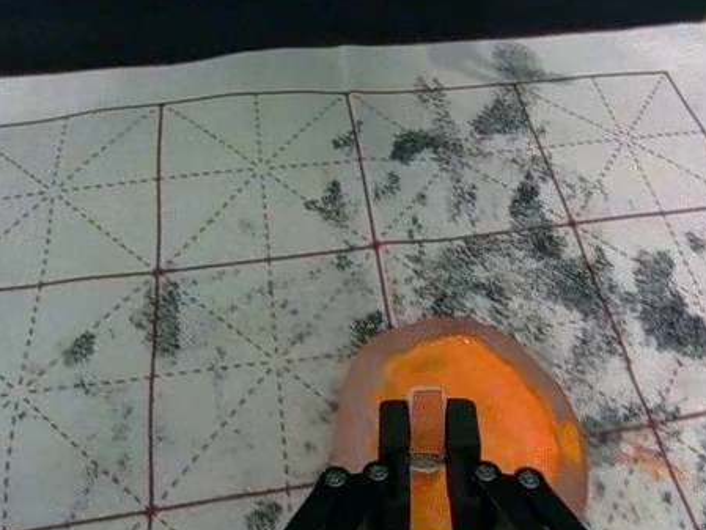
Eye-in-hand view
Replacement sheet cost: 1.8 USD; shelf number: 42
Pick the farther one: the spot at pixel (599,360) or the spot at pixel (557,161).

the spot at pixel (557,161)

Give me the depth of the spot at pixel (378,7). No need to be exact.

0.37 metres

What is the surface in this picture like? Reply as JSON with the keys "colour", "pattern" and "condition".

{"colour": "white or pale grey", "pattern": "dark red square grid with dashed lines crossing inside the squares", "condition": "stained with dark smudges"}

Which is the more distant of the spot at pixel (186,219) and the point at (428,420)?

the spot at pixel (186,219)

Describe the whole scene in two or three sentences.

A black gripper reaches in from the bottom of the view, over a rounded orange object with a paler, pinkish-brown rim. Beneath it is a pale sheet printed with dark red grid lines and dashed guide lines, marked with many dark grey-green smudges. The area beyond the sheet's far edge is black.

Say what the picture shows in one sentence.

The picture shows a black gripper above a rounded orange object on a pale, smudged sheet with a printed grid.

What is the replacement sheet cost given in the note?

1.8 USD

